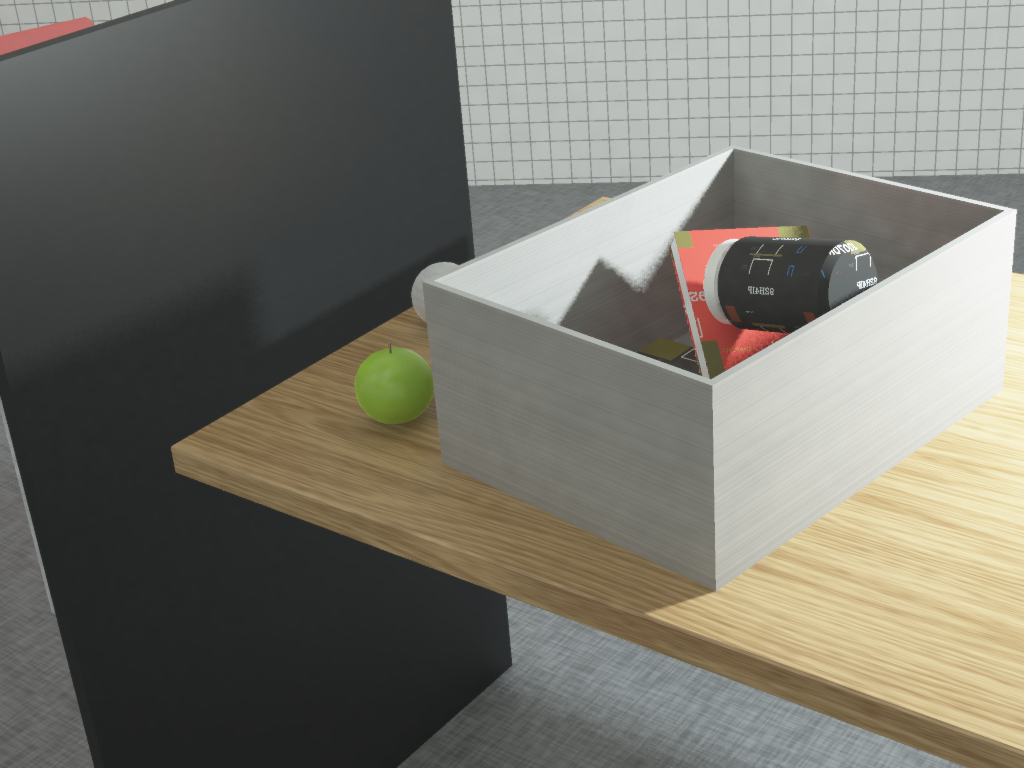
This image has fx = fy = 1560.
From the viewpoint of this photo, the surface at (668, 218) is 1.46 m away.
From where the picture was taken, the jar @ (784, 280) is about 1.24 m away.
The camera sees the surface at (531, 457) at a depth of 1.25 m.
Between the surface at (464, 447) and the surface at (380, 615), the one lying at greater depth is the surface at (380, 615).
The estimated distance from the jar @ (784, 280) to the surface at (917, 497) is 0.20 m.
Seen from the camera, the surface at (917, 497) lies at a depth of 1.24 m.
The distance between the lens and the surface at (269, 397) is 1.48 m.
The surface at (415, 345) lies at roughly 1.55 m from the camera.
